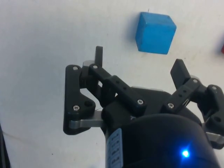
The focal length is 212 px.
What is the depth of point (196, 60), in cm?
42.6
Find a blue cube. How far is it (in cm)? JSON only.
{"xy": [155, 32], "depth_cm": 33.1}
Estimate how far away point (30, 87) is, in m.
0.451
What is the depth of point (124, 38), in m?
0.391
